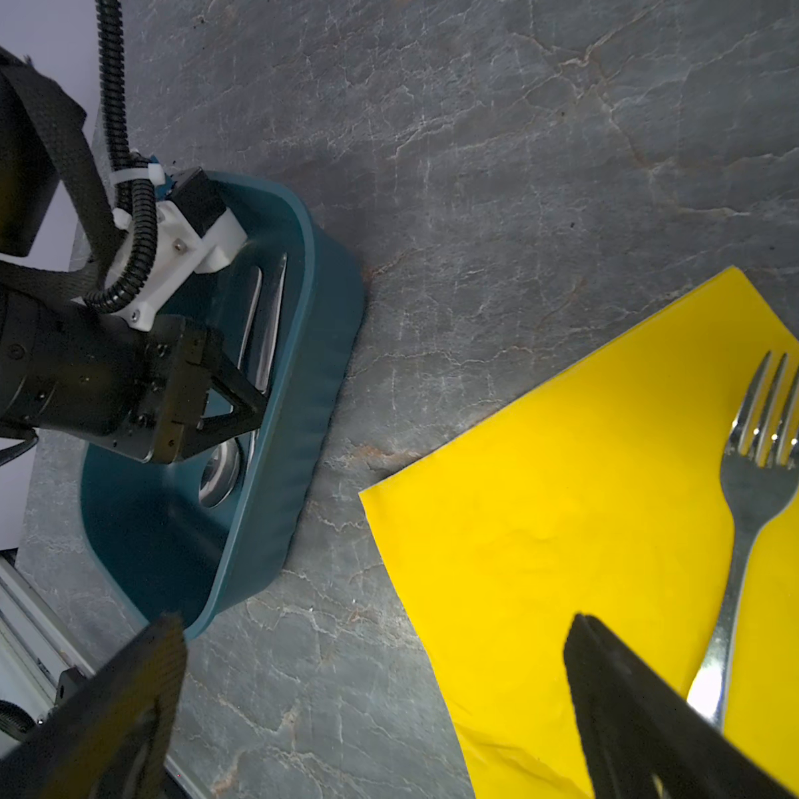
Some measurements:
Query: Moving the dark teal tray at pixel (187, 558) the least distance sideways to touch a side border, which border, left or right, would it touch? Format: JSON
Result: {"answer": "left"}
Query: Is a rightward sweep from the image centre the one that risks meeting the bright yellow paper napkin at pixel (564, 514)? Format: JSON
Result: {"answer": "yes"}
